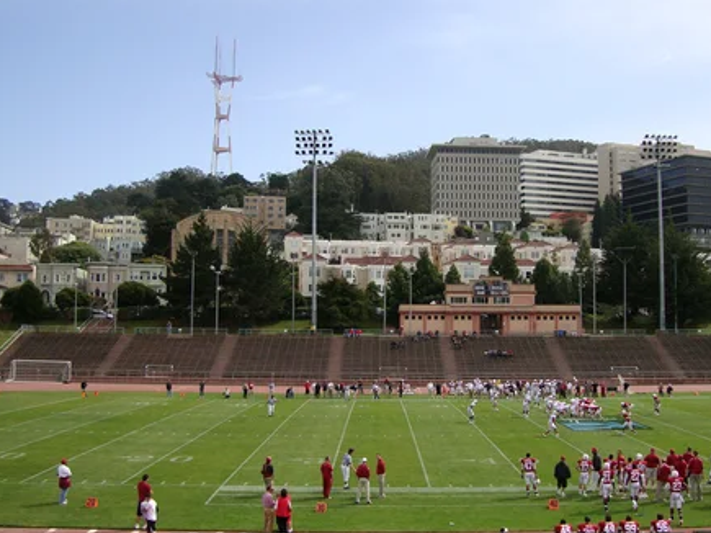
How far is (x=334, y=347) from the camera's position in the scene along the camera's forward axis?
241ft

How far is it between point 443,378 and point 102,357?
27.4m

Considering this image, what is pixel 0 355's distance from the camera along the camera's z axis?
69.9 meters

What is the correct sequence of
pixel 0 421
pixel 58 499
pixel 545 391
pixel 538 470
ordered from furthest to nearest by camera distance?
pixel 545 391 → pixel 0 421 → pixel 538 470 → pixel 58 499

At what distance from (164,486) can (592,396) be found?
3427cm

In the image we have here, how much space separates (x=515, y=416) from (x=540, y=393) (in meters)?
8.45

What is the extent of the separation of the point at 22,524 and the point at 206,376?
1790 inches

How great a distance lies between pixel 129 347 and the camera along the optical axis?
238 feet

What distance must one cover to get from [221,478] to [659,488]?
13280 millimetres

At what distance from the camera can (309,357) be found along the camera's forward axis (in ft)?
234

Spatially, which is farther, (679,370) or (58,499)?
(679,370)

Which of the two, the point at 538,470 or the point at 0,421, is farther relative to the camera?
the point at 0,421

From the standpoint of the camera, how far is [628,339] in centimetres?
7562

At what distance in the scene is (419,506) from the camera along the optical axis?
23456 mm

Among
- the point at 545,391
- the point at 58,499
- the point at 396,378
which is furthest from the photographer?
the point at 396,378

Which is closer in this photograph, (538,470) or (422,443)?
(538,470)

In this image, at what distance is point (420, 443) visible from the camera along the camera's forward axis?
34834 millimetres

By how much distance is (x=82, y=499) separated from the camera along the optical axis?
24.4 meters

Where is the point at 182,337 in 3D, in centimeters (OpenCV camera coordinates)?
(-1494, 615, 7544)

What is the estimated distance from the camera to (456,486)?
2614 centimetres

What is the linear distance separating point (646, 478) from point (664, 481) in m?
2.50

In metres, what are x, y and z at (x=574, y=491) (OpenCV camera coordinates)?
(6.47, 6.64, 25.33)

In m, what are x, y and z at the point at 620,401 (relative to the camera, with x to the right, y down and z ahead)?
(16.00, 8.16, 51.57)
